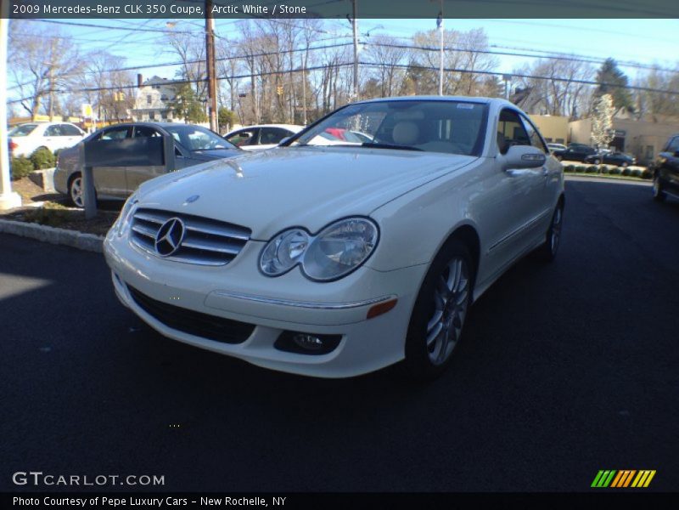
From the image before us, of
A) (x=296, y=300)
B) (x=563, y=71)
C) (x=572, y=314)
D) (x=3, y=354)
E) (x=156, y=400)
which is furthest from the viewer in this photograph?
(x=563, y=71)

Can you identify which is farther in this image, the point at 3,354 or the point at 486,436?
the point at 3,354

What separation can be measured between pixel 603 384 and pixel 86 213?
5.83m

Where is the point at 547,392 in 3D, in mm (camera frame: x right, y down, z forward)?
(1091, 718, 2775)

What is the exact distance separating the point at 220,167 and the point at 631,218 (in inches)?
319

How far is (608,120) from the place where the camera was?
47.1 metres

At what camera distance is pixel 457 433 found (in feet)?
7.81

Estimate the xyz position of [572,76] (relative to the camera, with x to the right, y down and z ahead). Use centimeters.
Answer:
(2694, -2066, 6128)

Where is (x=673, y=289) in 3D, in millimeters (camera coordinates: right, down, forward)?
(2951, 304, 4684)

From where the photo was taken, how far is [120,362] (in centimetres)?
296

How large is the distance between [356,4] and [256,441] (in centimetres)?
2990

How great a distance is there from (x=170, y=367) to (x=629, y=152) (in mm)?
65883

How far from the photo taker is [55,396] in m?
2.60

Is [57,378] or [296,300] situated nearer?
[296,300]

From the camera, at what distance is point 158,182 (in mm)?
3199

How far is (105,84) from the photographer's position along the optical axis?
175 ft

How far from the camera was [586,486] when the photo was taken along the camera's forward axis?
2072 millimetres

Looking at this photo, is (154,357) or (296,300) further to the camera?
(154,357)

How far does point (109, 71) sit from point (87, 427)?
55099 mm

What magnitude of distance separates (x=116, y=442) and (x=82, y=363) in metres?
0.88

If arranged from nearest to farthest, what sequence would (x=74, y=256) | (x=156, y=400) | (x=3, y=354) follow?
(x=156, y=400), (x=3, y=354), (x=74, y=256)

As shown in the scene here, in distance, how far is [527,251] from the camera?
4.40 meters

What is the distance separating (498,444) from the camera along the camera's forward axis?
231 centimetres
